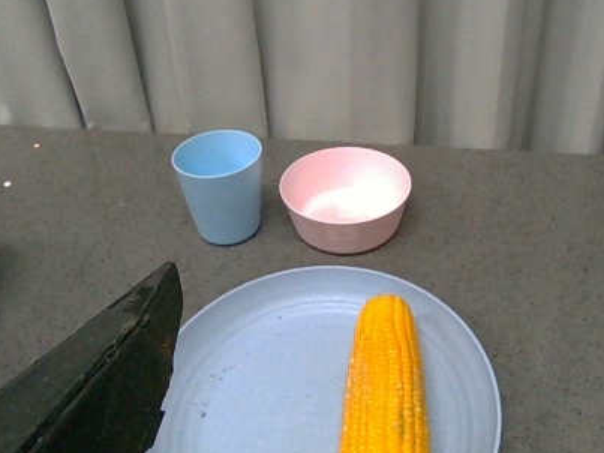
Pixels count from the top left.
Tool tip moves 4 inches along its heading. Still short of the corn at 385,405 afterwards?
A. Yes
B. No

A

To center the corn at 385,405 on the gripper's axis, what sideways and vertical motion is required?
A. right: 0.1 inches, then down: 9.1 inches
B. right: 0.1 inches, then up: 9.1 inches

A

